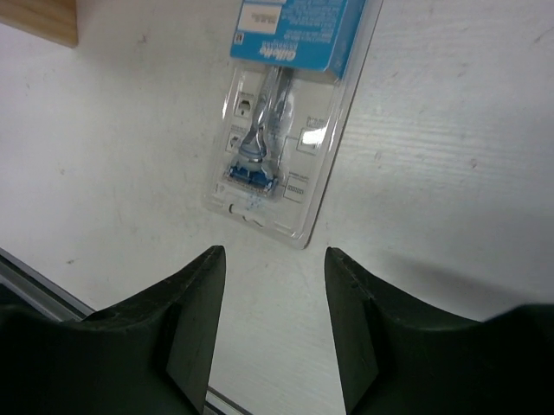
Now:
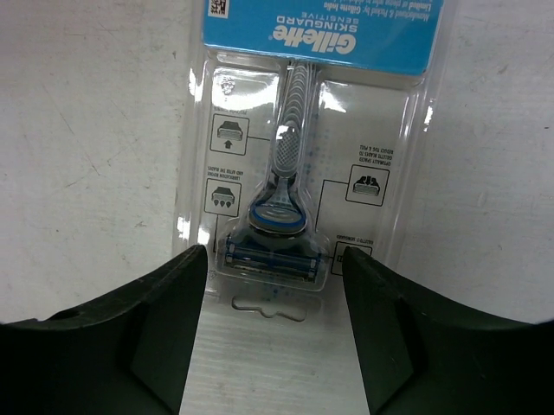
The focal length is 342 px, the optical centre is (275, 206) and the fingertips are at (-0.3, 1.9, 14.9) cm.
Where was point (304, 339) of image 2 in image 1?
[263, 240]
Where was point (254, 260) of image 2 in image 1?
[239, 177]
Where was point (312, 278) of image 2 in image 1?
[266, 192]
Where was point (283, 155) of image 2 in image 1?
[257, 116]
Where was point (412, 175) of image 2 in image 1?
[335, 137]
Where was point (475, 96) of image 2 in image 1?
[377, 90]
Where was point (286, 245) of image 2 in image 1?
[254, 169]
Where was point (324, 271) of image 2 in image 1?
[275, 191]
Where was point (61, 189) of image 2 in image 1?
[164, 133]
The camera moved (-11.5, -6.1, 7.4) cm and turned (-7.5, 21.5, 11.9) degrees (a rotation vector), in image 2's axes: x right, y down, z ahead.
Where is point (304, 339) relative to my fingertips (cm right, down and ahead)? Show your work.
In image 1: (263, 240)
Lens distortion: small
Without the rotation = (263, 240) rotated by (7.5, -21.5, -11.9) degrees = (131, 212)
Disparity in x = 131 - 304 = -173 px
Pixels from centre = 131 - 275 = -144 px
Depth = (focal length × move right - pixels from centre × move ahead) / disparity = (342 × (-11.5) - (-144) × 7.4) / (-173) = (-3933 - (-1065.6)) / (-173) = -2867.4 / (-173) = 16.6 cm
Right of the camera = (x - centre x) × depth / focal length = (304 - 275) × 16.6 / 342 = 1.4 cm
Down from the camera = (y - centre y) × depth / focal length = (339 - 206) × 16.6 / 342 = 6.5 cm
Offset = (right, down, depth) - fingertips = (1.4, 6.5, 16.6) - (-0.3, 1.9, 14.9) = (1.7, 4.6, 1.7) cm
Would the fingertips close on that exact spot? no
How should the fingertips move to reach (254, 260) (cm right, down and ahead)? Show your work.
In image 1: (239, 177)
Lens distortion: small
Without the rotation = (239, 177) rotated by (7.5, -21.5, -11.9) degrees = (84, 148)
Disparity in x = 84 - 254 = -170 px
Pixels from centre = 84 - 275 = -191 px
Depth = (focal length × move right - pixels from centre × move ahead) / disparity = (342 × (-11.5) - (-191) × 7.4) / (-170) = (-3933 - (-1413.4)) / (-170) = -2519.6 / (-170) = 14.8 cm
Right of the camera = (x - centre x) × depth / focal length = (254 - 275) × 14.8 / 342 = -0.9 cm
Down from the camera = (y - centre y) × depth / focal length = (260 - 206) × 14.8 / 342 = 2.3 cm
Offset = (right, down, depth) - fingertips = (-0.9, 2.3, 14.8) - (-0.3, 1.9, 14.9) = (-0.6, 0.4, -0.1) cm
Would the fingertips close on that exact spot? yes
